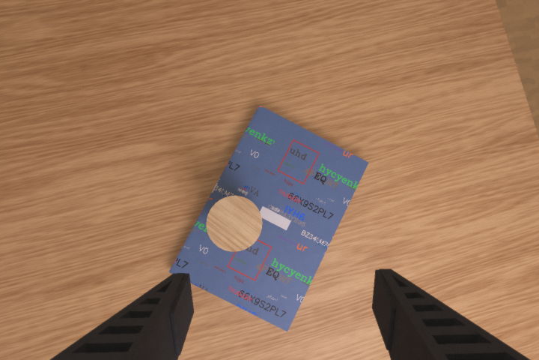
How do I get my jaws over to pixel (x=516, y=108)? Need all three directions. Report lengths in m. Right by 0.287 meters, then up by 0.011 meters, then forward by 0.324 meters
Tell me the sideways distance I'd have to cover to line up with the book. Report lengths in m. Right by 0.013 meters
To point the jaws dead-on at pixel (x=246, y=36), how much should they move horizontally and vertically in the gripper's frame? Report lengths in m. Left by 0.038 meters, then up by 0.093 meters
In which direction and by how much should the end effector translate sideways to align with the cylinder? Report lengths in m. Left by 0.039 meters
What is the current distance between the fingertips and pixel (x=291, y=225)? Report lengths in m. 0.249 meters
